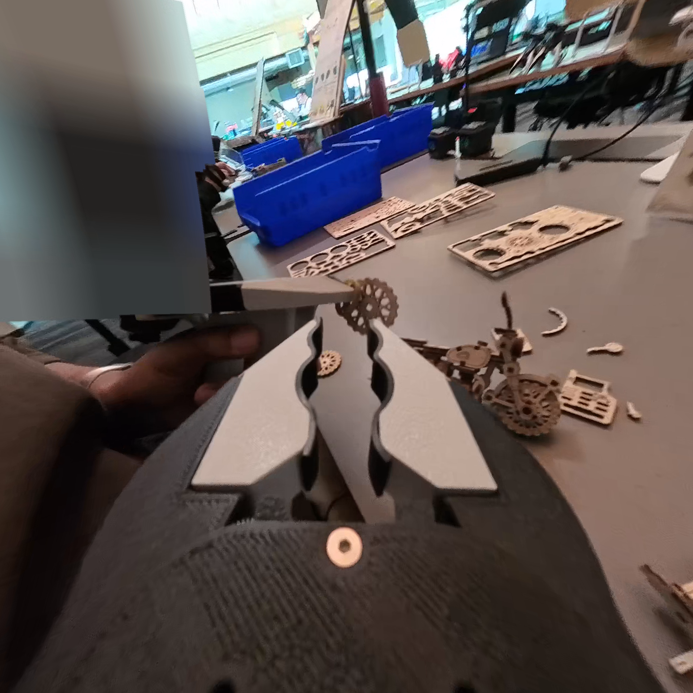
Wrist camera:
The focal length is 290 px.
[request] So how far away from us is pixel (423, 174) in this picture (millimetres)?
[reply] 689 millimetres
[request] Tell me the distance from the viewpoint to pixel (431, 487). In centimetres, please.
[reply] 6.4 centimetres
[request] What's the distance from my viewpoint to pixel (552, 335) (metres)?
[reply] 0.241 metres
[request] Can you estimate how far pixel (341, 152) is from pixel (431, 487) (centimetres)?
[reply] 82.6 centimetres
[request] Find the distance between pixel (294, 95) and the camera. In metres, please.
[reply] 4.812 metres
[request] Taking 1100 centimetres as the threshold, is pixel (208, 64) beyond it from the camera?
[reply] no
